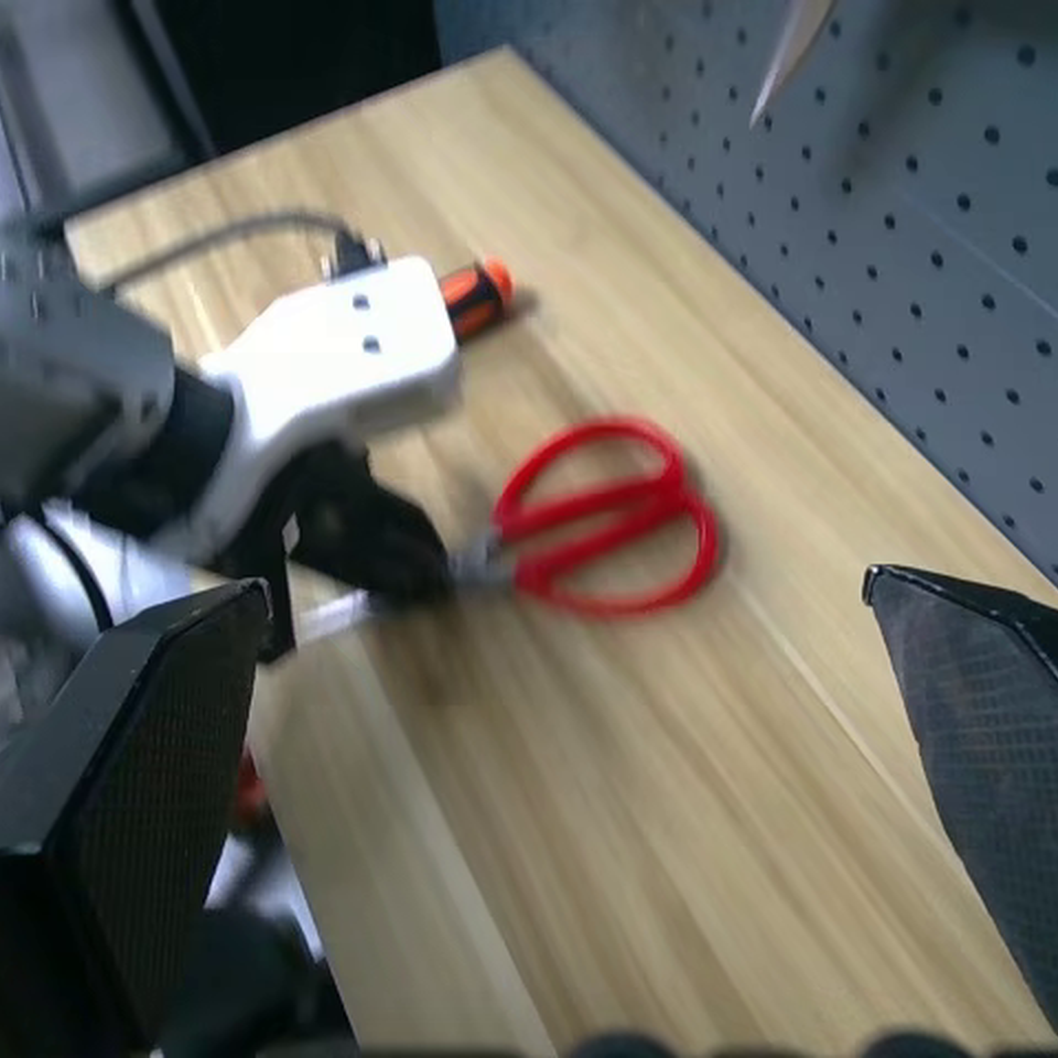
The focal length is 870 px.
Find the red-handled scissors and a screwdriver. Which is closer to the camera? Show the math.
Red-handled scissors: pixel (646, 501), depth ≈ 35.7 cm
Screwdriver: pixel (481, 287), depth ≈ 40.9 cm
Comparison: 35.7 < 40.9
Closer: red-handled scissors
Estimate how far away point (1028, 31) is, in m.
0.233
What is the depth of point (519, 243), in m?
0.449
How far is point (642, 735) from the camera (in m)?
0.311
